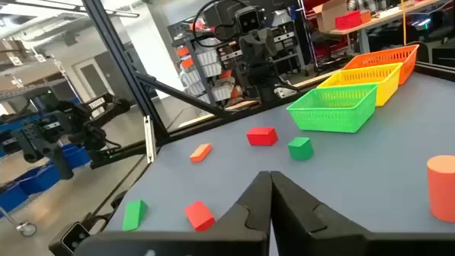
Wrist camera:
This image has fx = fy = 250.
[request] Hand placement for shoving the cylinder at 447,187 away from the gripper: left or right side of it, from the camera's view?
a) left
b) right
[reply] a
[request] To nudge the cylinder at 447,187 with the gripper, which way should the gripper head, right or left, from the camera's view?
a) right
b) left
[reply] a
